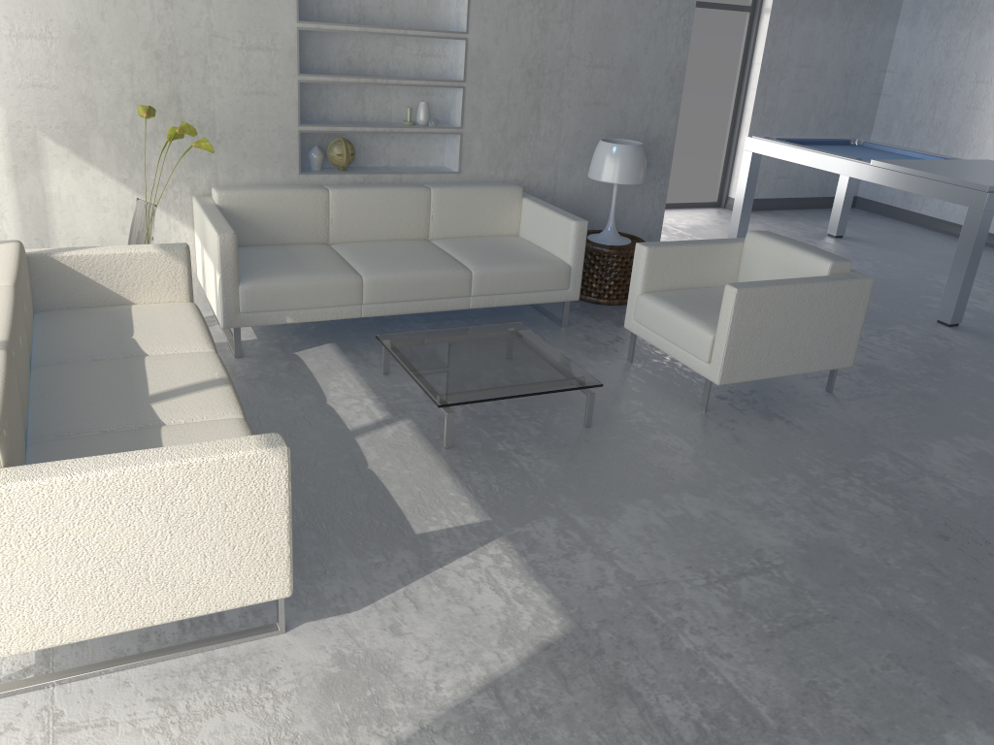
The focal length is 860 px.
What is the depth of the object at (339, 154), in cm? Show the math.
Edge pixels: (349, 141), (331, 164)
Physical size ~ 16.4 cm
Size in pixels = sqrt((349 - 331)**2 + (164 - 141)**2) = 29 px
Distance = focal length * physical size / size in pixels = 860 * 16.4 / 29 = 486.3 cm
